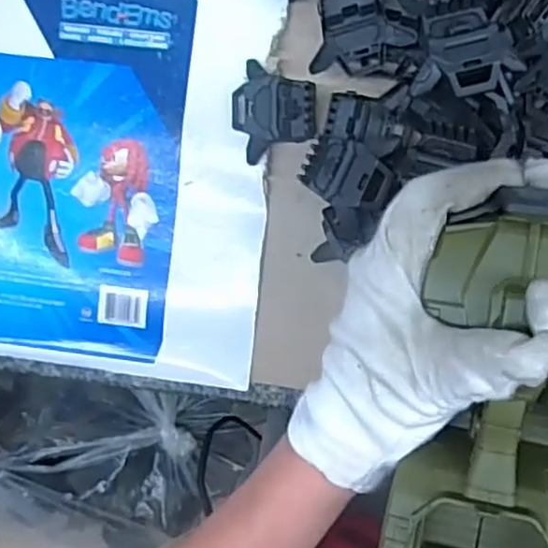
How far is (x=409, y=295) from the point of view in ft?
0.873

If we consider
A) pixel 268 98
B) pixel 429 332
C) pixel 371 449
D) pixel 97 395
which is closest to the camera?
pixel 429 332

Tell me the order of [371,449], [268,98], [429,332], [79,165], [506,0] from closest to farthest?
[429,332], [371,449], [506,0], [268,98], [79,165]

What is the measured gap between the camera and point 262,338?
48.2 centimetres

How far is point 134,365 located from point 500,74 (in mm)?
314

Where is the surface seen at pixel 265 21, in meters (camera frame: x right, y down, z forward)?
(-0.005, -0.170, 0.467)

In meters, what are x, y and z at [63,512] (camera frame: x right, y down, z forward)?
(-0.320, 0.366, 1.054)

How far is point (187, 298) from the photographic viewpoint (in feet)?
1.607

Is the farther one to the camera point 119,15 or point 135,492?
point 135,492

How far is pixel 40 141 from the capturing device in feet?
1.653

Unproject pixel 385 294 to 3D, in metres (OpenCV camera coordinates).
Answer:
(0.045, 0.008, 0.272)

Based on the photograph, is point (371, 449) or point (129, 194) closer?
point (371, 449)

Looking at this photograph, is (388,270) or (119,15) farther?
(119,15)

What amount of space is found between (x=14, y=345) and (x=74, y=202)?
11.3 centimetres

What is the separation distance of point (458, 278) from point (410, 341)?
0.033 metres

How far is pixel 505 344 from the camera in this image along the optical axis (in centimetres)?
21.6

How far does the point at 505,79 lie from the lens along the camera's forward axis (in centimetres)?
39.4

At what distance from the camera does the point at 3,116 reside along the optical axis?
507mm

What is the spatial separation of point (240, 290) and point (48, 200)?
6.02 inches

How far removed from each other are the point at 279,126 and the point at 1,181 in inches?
8.12

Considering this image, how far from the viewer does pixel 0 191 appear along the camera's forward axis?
1.663 feet

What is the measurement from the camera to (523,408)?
0.257m

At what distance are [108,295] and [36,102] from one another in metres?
0.146
